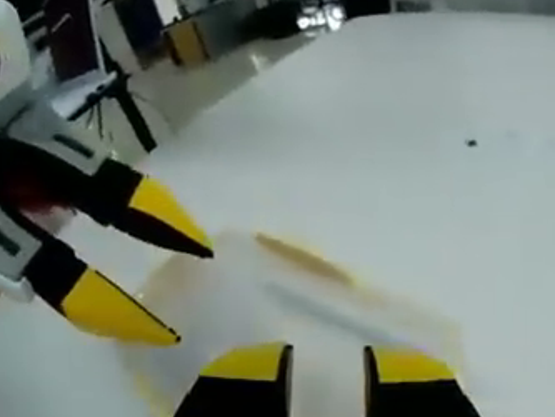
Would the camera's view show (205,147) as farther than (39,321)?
Yes

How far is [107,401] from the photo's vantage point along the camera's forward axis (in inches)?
9.18

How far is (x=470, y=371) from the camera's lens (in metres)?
0.165

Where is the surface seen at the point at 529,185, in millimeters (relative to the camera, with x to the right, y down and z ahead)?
(212, -17, 245)

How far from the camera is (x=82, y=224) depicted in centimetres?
48.5

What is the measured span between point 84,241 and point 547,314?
20.44 inches

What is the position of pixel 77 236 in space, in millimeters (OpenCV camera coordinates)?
(-299, 43, 465)

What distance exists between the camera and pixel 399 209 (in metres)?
0.285

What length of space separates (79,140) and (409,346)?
0.219m

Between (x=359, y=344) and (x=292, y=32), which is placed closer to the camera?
(x=359, y=344)

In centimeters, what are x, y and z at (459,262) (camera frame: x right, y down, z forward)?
(12.6, 4.0, 22.3)

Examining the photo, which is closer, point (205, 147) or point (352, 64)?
point (205, 147)

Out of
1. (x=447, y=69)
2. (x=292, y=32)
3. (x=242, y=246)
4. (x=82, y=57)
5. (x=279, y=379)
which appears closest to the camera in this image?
(x=279, y=379)

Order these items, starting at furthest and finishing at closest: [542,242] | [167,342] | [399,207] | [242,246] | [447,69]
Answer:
[447,69] > [242,246] > [399,207] > [542,242] > [167,342]

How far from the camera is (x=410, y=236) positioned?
10.17 inches

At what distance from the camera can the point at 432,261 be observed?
0.767ft

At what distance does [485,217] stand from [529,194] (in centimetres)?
4.9

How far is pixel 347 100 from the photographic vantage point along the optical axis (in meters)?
0.478

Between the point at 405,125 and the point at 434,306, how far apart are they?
0.783 feet

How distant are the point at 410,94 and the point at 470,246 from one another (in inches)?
10.99

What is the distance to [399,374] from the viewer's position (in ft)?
0.287

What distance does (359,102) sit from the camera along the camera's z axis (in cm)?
46.2
